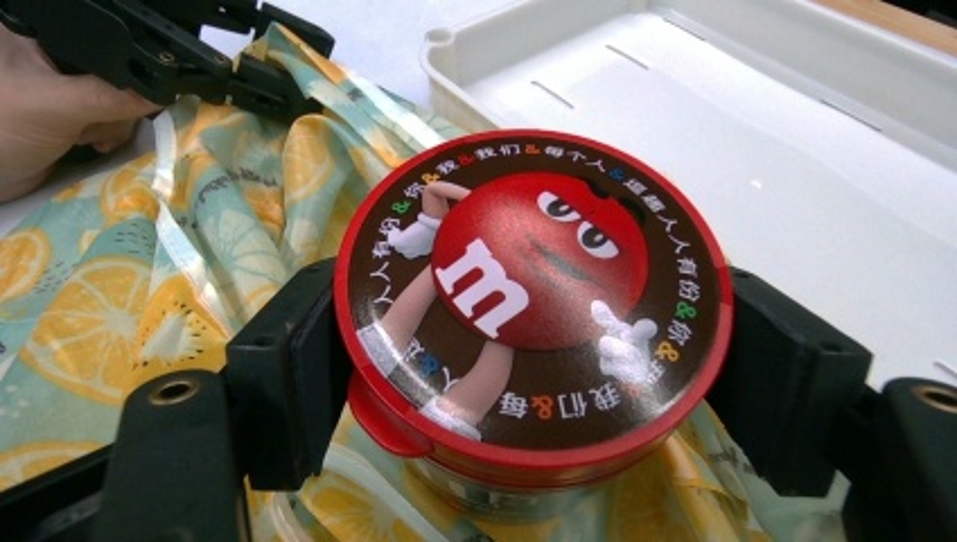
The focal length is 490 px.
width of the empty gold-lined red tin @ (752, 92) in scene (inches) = Not visible
the round red candy tin @ (531, 306) real width (inches) = 2.5
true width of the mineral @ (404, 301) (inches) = Not in view
